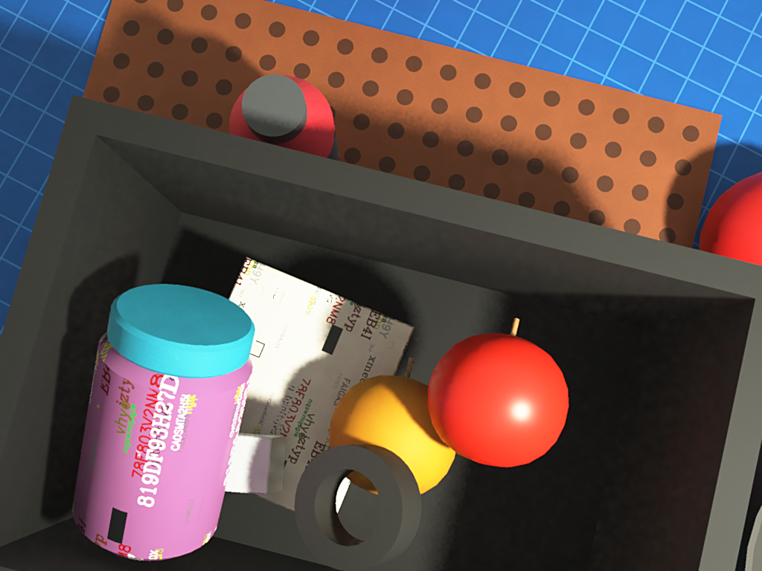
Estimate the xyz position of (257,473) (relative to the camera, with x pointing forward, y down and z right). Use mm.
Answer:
(445, 89, -58)

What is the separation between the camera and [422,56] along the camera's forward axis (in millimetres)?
563

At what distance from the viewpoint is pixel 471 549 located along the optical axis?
52.8cm

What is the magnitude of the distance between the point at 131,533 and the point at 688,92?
1.306ft

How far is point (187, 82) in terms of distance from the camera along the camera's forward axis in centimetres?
56.2

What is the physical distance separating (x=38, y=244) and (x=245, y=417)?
146mm

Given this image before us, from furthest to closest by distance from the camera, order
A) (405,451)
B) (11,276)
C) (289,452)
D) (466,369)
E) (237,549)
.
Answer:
(11,276)
(237,549)
(289,452)
(405,451)
(466,369)

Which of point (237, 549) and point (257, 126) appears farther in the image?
point (237, 549)

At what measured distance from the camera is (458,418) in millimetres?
392

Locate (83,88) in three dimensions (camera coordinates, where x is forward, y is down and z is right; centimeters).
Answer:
(56.3, -11.8, -17.7)

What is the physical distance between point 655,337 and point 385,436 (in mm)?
173

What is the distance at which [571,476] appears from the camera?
0.533 metres

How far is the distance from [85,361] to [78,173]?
0.103 m

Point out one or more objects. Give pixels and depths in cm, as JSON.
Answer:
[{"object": "cube", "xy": [257, 464], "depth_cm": 44.5}]

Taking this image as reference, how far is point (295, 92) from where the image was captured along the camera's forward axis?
44.5 cm

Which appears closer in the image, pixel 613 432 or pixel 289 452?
pixel 289 452

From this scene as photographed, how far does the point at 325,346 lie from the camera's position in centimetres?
48.1

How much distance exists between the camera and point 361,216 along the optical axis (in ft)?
1.368
